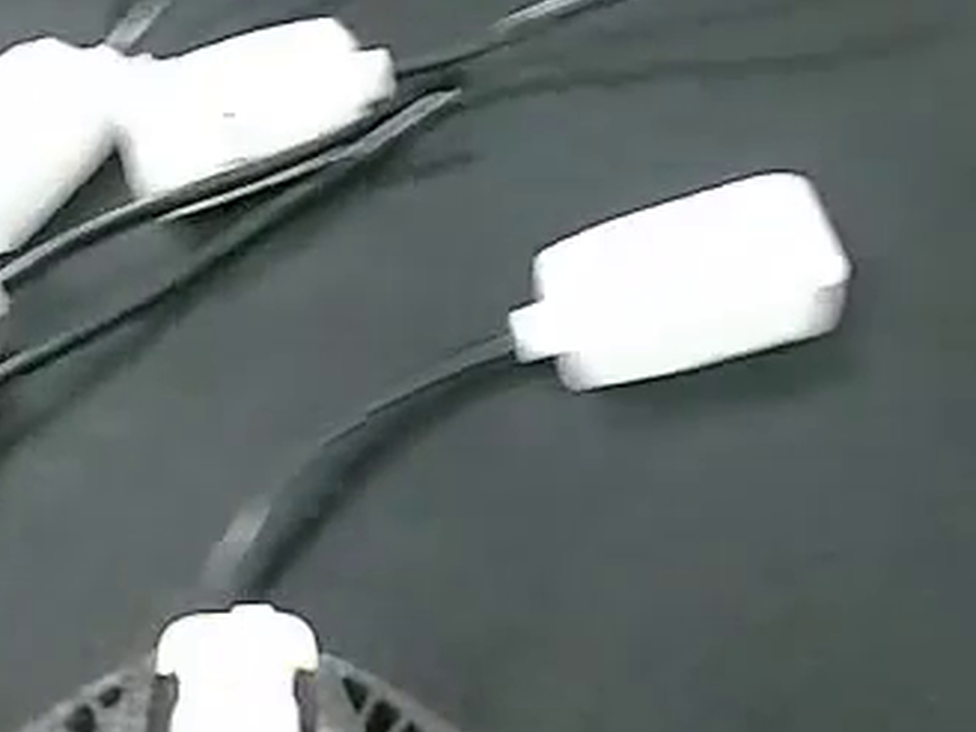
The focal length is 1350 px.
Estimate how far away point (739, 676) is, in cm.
24.1
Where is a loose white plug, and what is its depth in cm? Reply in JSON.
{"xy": [682, 284], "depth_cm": 26.2}
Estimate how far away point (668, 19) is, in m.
0.323
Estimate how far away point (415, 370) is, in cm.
28.4
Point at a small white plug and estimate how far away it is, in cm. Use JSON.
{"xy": [236, 724], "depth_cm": 11.3}
